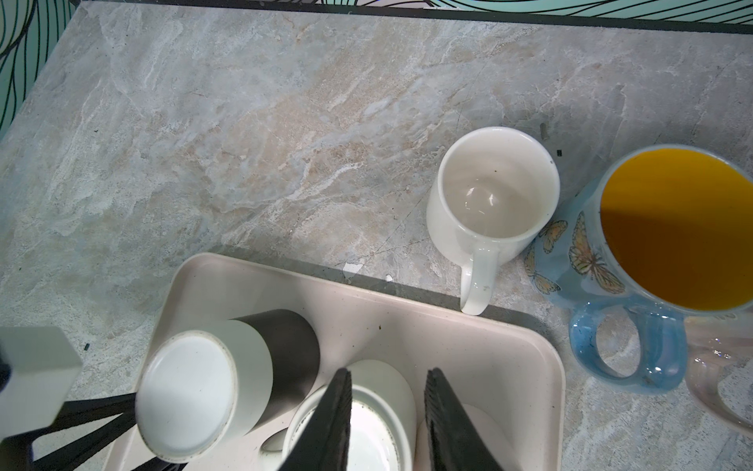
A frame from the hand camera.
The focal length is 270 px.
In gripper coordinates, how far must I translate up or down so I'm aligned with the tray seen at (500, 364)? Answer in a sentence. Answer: Go 4.4 inches down.
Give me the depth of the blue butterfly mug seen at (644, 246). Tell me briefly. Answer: 8.1 inches or so.
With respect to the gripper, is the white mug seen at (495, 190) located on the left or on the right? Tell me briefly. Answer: Right.
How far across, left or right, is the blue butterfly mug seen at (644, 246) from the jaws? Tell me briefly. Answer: Close to 7.9 inches right.
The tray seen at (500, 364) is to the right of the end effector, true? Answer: Yes.
